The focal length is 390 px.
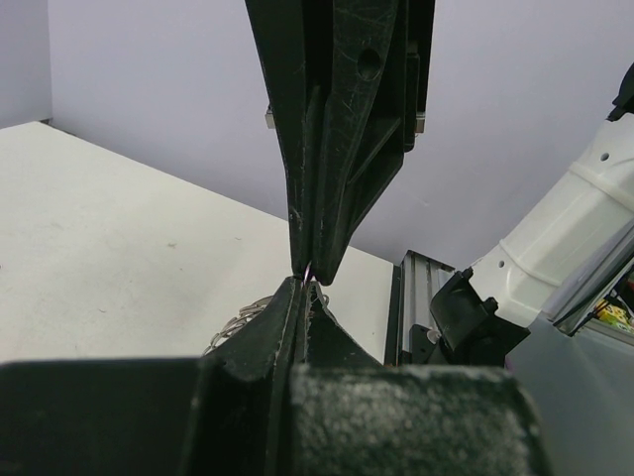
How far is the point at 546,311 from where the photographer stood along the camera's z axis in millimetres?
690

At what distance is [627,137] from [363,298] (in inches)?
14.23

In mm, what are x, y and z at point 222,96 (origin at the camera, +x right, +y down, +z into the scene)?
(-159, -249, 665)

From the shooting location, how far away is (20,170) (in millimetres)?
568

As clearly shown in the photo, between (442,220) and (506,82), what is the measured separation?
0.235 metres

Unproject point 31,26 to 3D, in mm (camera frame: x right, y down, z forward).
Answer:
(-472, -359, 641)

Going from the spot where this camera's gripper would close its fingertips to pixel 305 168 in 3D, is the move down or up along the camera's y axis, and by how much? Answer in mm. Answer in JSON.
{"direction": "up", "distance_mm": 44}

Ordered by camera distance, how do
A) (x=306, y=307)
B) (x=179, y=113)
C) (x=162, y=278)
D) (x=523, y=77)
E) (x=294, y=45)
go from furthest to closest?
(x=179, y=113)
(x=523, y=77)
(x=162, y=278)
(x=294, y=45)
(x=306, y=307)

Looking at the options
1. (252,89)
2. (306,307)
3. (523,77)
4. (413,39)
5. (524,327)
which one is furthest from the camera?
(252,89)

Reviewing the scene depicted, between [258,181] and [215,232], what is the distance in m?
0.170

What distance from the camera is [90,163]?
644 millimetres

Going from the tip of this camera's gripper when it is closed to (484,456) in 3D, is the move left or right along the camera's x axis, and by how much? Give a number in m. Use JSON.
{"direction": "right", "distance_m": 0.018}

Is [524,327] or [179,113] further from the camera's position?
[179,113]

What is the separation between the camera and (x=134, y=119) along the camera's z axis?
719 mm

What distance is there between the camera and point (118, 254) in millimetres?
489

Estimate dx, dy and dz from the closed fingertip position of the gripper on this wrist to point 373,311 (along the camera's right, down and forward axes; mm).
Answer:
(89, 81, 405)

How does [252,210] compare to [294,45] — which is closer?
[294,45]

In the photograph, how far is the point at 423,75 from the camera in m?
0.168

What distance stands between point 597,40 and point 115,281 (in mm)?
688

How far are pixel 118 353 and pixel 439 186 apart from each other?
0.528 meters

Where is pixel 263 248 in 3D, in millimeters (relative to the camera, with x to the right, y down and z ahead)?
(-79, 9, 596)

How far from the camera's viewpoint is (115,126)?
2.407 ft

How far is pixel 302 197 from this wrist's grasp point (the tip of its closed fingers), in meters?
0.034

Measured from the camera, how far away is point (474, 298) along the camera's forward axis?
38.2 cm

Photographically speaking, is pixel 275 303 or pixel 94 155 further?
pixel 94 155

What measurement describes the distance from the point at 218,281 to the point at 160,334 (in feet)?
0.373

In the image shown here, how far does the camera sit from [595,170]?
0.319 metres
